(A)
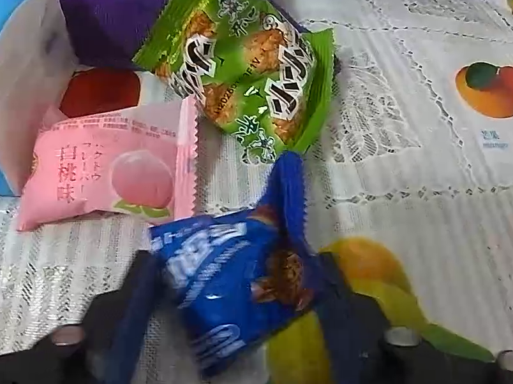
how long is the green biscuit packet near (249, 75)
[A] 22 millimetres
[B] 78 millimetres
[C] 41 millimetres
B
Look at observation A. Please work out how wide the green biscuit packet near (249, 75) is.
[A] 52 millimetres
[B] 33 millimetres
A
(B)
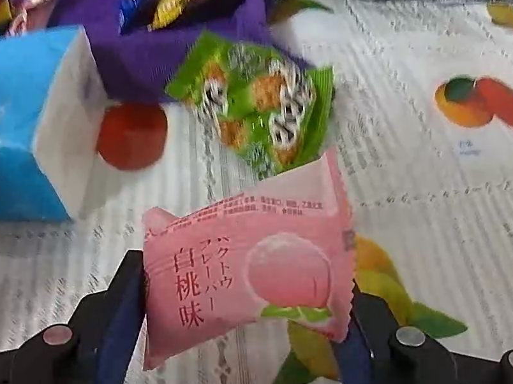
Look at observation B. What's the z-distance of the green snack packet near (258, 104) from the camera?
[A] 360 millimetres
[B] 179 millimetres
B
